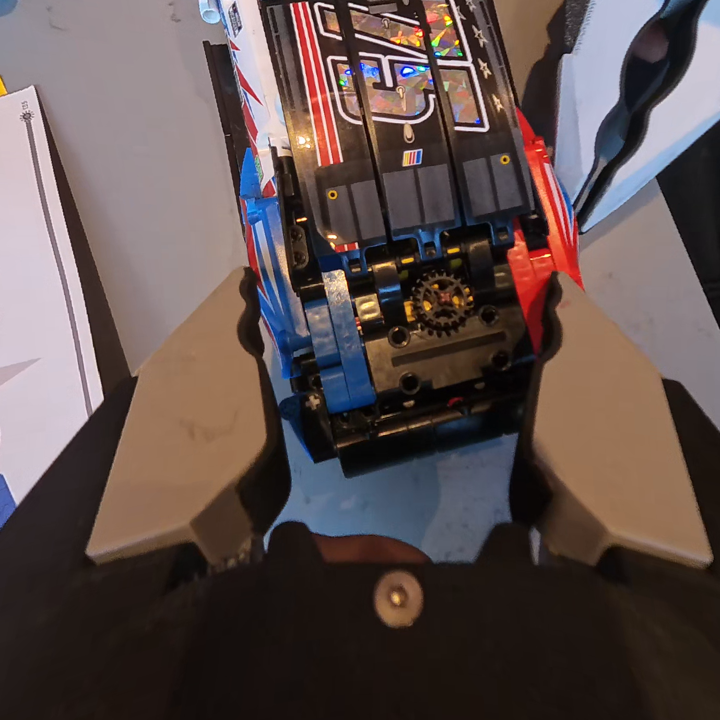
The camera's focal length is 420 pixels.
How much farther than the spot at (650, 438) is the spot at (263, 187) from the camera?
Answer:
approximately 3.1 inches
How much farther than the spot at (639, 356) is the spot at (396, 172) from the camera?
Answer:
approximately 1.5 inches
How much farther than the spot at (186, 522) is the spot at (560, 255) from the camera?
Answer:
approximately 2.9 inches
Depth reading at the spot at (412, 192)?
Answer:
approximately 5.0 inches
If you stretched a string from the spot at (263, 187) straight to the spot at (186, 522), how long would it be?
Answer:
approximately 4.8 inches
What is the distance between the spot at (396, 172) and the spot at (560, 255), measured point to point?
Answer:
approximately 2.6 inches
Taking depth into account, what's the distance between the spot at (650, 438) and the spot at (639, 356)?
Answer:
approximately 0.9 inches
